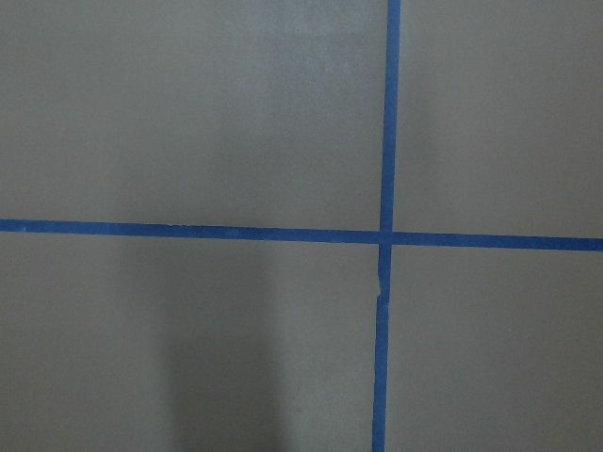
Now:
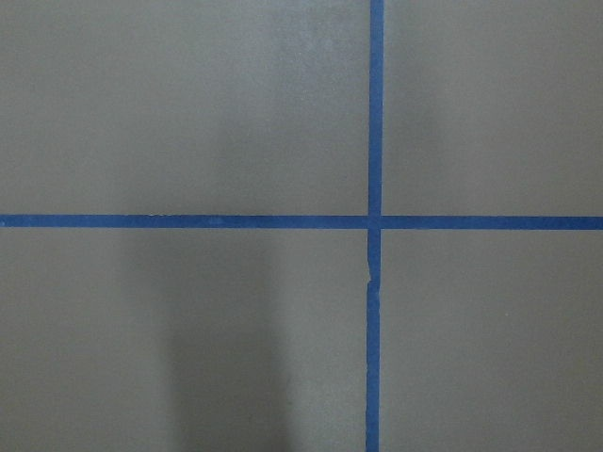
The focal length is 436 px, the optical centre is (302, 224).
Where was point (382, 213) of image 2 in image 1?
[394, 229]
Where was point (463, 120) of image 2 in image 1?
[472, 143]
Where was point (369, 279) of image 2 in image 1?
[379, 293]
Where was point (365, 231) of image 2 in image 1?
[376, 246]
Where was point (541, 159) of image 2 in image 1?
[545, 183]
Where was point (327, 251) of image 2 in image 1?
[339, 265]
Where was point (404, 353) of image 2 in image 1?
[411, 365]
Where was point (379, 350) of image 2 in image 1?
[386, 361]
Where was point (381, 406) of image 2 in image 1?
[387, 415]
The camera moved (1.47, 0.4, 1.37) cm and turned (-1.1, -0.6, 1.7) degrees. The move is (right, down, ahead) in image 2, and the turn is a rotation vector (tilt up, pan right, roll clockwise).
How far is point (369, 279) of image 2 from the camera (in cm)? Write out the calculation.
In image 1: (379, 293)
Lens distortion: small
Corrected for the turn = (379, 293) rotated by (1.1, 0.6, -1.7) degrees = (385, 282)
Shift in x = 385 − 369 = 16 px
Pixels from centre = 385 − 302 = 83 px
Depth = (focal length × move right − pixels from centre × move ahead) ÷ shift = (436 × 1.47 − 83 × 1.37) ÷ 16 = (640.92 − 113.71) ÷ 16 = 527.21 ÷ 16 = 33.0 cm
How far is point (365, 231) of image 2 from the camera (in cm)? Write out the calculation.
In image 1: (376, 246)
Lens distortion: small
Corrected for the turn = (376, 246) rotated by (1.1, 0.6, -1.7) degrees = (381, 235)
Shift in x = 381 − 365 = 16 px
Pixels from centre = 381 − 302 = 79 px
Depth = (focal length × move right − pixels from centre × move ahead) ÷ shift = (436 × 1.47 − 79 × 1.37) ÷ 16 = (640.92 − 108.23) ÷ 16 = 532.69 ÷ 16 = 33.3 cm
